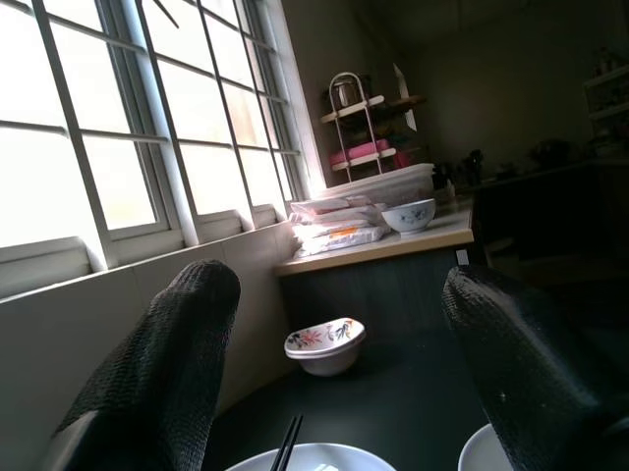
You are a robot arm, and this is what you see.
which nearer the spot at 185,197 or the spot at 66,213: spot at 66,213
which nearer the spot at 327,284 or the spot at 191,282: spot at 191,282
which nearer the spot at 209,133 or the spot at 163,233: spot at 163,233
depth reading for the spot at 342,176 (m): 1.296
range the spot at 342,176 to the spot at 209,133 (m): 0.522
